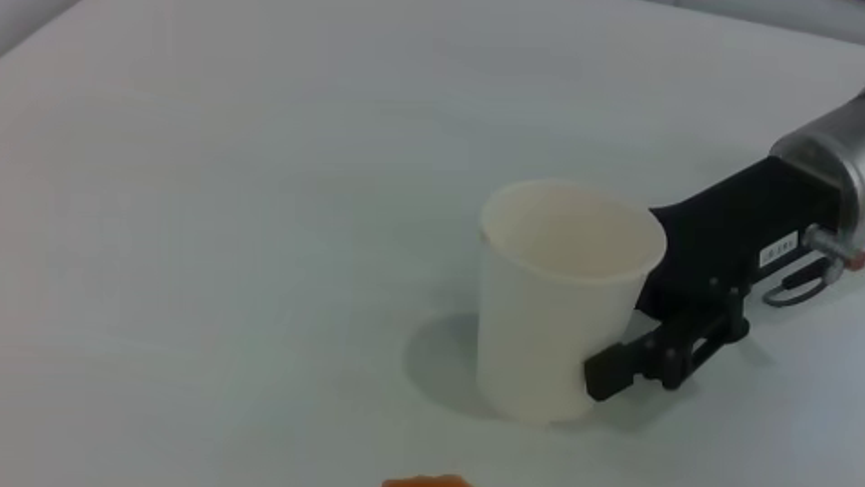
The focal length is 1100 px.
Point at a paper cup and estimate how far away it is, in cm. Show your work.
Pixel: (558, 324)
Edges: (567, 421), (574, 184)
Span in the image = sqrt((574 - 567)^2 + (421 - 184)^2) = 237 px
Physical span ≈ 9.6 cm
Distance from the camera = focal length * physical span / span in the image = 1100 * 9.6 / 237 = 44.6 cm
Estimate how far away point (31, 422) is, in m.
0.42
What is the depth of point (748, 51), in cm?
80.2
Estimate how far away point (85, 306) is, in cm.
48.0
